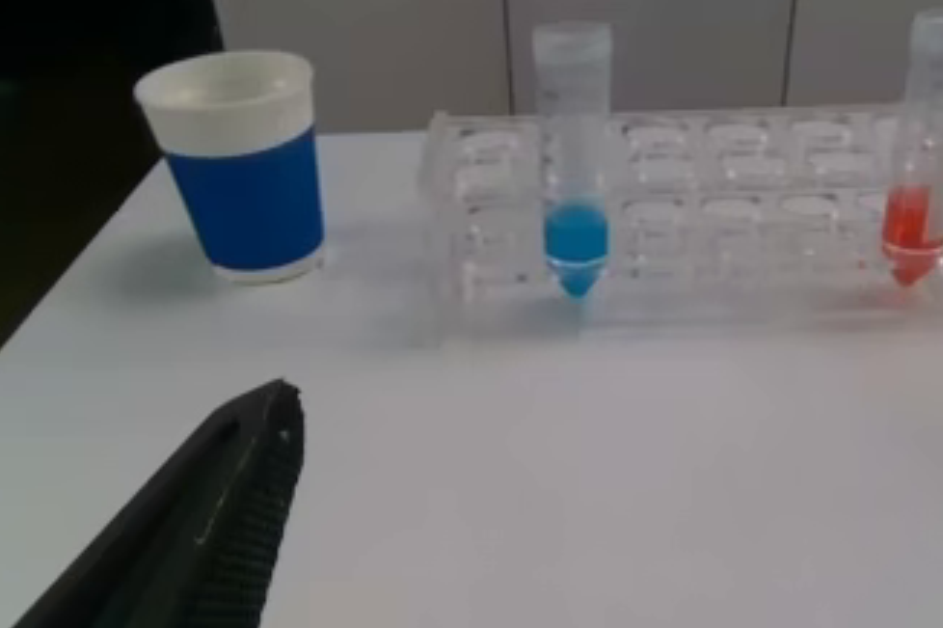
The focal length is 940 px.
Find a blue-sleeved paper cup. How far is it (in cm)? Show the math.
Pixel: (255, 232)
Edges: (220, 53), (238, 278)
Span in the image = √((238 - 220)² + (278 - 53)²) = 226 px
True span ≈ 10.7 cm
Depth = focal length · true span / span in the image = 940 · 10.7 / 226 = 44.5 cm
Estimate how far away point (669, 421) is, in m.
0.369
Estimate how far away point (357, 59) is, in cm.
120.8
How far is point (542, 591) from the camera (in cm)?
30.4
